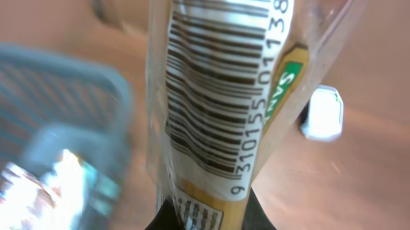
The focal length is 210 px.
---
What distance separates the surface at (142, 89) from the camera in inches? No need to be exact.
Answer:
Roughly 25 inches.
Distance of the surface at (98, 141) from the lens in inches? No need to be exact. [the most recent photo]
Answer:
Roughly 20 inches.
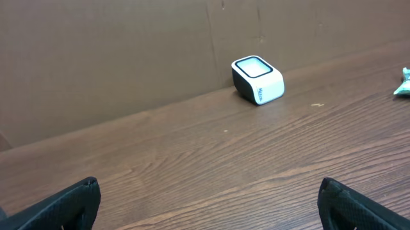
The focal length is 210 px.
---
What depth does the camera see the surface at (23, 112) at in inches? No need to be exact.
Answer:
Roughly 22 inches.
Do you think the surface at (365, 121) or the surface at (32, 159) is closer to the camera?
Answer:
The surface at (365, 121).
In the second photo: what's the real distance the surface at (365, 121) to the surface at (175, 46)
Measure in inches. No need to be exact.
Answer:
Roughly 18 inches.
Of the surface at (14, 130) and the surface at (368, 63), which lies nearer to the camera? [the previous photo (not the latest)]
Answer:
The surface at (14, 130).
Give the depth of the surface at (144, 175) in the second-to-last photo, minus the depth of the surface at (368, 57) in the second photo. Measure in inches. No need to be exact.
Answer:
-4 inches.
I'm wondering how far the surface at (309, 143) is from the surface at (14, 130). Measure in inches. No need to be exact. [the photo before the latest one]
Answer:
Roughly 29 inches.
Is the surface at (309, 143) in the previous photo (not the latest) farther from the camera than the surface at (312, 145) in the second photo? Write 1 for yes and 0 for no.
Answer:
1
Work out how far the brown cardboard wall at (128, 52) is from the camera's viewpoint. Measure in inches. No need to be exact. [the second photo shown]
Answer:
Roughly 22 inches.
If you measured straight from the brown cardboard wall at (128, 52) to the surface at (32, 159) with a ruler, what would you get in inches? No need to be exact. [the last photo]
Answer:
Roughly 14 inches.
